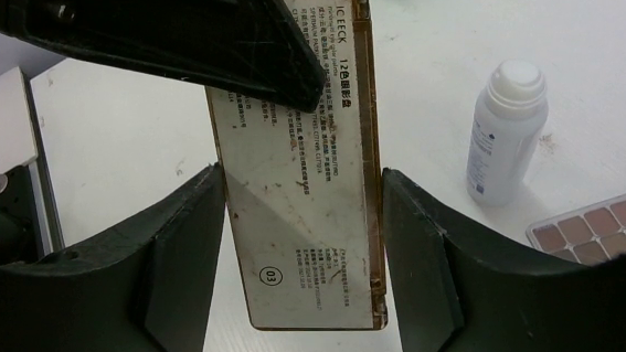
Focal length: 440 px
1. Should the palette go left or right if it is to be horizontally centred in this photo?
left
2. Down or up in the picture: which way must the white bottle go to end up at the palette?
down
3. which way from the white bottle is the gripper in the image, left or right?
left
